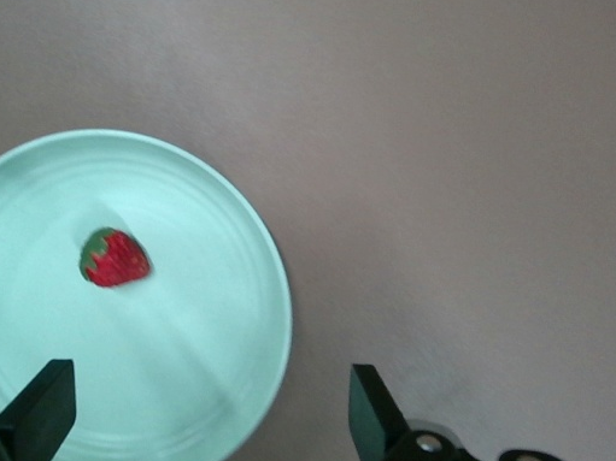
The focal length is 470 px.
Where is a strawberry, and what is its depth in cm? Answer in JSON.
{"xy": [113, 258], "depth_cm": 23.7}
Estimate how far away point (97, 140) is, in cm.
24.3
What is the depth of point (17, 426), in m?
0.11
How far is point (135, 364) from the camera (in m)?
0.27
